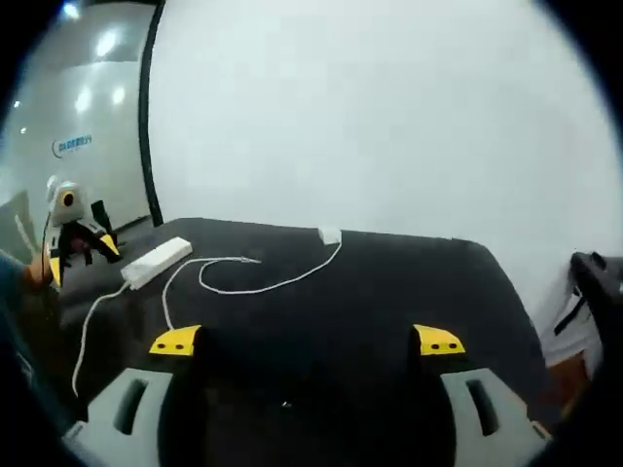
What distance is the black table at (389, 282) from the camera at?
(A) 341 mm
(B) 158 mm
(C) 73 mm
(A)
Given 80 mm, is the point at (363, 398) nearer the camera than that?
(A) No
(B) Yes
(A)
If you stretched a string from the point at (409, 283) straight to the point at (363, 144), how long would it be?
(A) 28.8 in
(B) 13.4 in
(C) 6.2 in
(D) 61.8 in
(B)
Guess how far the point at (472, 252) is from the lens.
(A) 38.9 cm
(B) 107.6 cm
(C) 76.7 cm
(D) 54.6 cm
(A)
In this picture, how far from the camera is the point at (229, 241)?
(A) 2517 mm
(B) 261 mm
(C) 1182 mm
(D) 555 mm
(D)
